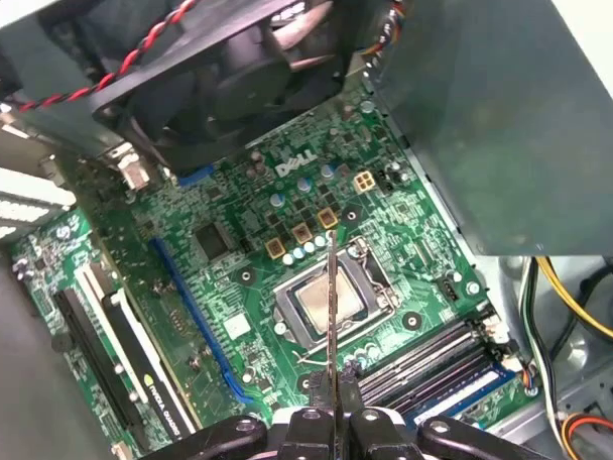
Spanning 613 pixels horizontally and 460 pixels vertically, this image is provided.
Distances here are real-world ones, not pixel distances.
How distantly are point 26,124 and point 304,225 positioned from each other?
0.145m

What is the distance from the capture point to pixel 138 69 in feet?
0.349

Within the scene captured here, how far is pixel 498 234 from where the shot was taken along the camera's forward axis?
21.6 centimetres

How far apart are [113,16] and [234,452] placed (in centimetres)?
11.8

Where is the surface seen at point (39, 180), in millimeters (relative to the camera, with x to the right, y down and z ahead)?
(-131, -25, 196)

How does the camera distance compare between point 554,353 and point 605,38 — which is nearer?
point 605,38

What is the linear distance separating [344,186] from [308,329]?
0.299ft

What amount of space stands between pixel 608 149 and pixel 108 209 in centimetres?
20.9

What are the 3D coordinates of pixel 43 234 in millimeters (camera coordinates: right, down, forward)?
(-162, 3, 245)

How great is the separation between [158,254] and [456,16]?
0.635ft

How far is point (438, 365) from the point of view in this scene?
241mm

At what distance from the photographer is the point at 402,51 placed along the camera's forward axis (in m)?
0.208

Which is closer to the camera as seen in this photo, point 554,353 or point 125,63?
point 125,63

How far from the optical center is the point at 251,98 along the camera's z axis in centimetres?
15.8

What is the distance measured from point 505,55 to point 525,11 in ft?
0.063

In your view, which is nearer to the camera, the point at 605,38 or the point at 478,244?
the point at 605,38

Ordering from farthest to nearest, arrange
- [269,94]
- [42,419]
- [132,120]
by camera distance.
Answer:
[42,419]
[269,94]
[132,120]

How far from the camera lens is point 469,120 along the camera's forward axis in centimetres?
18.6

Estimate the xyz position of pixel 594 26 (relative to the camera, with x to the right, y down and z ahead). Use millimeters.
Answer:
(83, -58, 113)

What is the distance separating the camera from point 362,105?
0.837 feet

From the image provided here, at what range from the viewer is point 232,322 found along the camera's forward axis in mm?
244

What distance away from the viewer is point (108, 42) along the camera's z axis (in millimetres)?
112

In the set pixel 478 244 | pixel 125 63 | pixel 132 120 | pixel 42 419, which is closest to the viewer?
pixel 125 63
